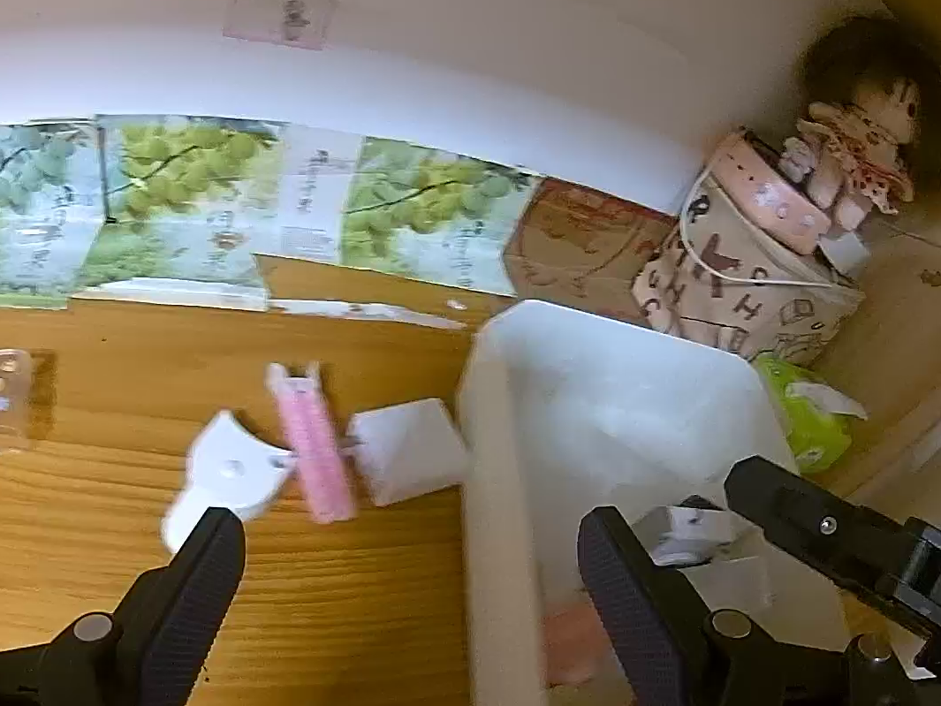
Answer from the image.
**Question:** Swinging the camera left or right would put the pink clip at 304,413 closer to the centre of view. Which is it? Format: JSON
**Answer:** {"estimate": "left"}

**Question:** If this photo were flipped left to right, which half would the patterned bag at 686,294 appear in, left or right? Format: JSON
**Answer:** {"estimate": "left"}

